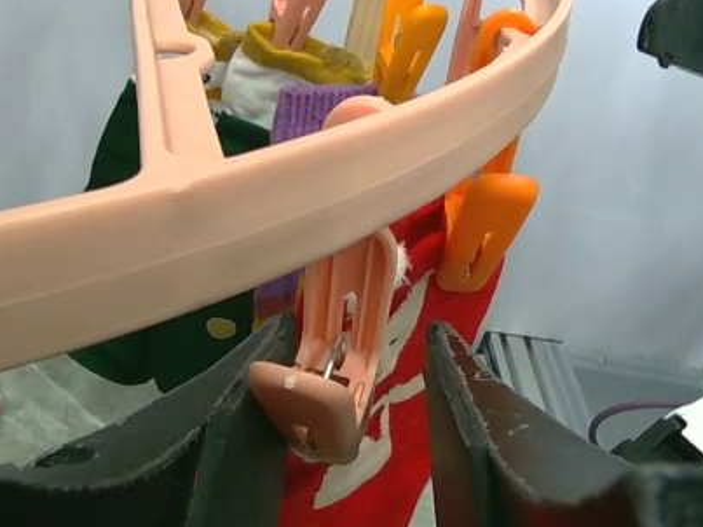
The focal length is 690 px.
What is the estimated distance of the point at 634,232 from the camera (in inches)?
27.35

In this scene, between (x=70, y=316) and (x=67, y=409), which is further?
(x=67, y=409)

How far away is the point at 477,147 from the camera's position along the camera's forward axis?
108 mm

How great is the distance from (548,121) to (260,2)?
279mm

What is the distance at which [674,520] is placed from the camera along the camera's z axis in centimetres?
3.1

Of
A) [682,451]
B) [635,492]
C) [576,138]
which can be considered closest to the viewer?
[635,492]

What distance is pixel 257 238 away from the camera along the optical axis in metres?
0.080

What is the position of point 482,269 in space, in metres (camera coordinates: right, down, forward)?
(0.033, 0.001, 0.169)

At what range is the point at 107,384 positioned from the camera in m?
0.590

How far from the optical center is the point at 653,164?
0.652 m

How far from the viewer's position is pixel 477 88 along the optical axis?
0.105 meters

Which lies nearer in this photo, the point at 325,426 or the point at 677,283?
the point at 325,426

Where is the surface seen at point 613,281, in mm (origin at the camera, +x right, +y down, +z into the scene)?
(285, 20, 728)

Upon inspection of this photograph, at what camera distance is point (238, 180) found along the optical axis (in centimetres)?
7.7

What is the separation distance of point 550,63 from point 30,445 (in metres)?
0.515

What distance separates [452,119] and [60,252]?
5.8cm

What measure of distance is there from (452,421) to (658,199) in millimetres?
659

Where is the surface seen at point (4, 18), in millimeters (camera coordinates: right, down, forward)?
(-286, -203, 571)

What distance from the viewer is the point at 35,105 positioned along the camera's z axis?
2.009ft

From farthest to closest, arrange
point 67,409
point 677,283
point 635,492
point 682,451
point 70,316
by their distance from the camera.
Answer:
point 677,283
point 67,409
point 682,451
point 70,316
point 635,492

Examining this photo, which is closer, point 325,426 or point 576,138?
point 325,426

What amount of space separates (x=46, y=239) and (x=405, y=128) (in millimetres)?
47

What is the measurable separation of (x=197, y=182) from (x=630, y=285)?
28.84 inches
